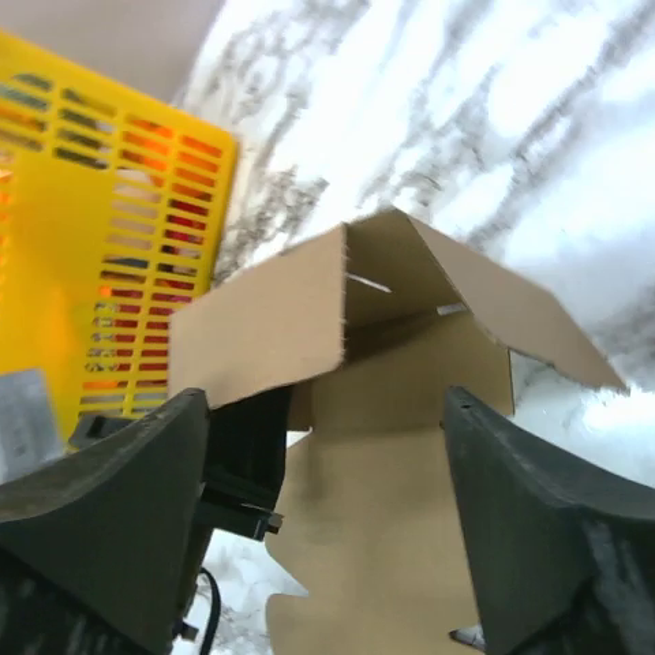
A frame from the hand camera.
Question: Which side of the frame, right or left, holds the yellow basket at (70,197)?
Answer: Left

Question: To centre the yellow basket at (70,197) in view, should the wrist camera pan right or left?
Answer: Left

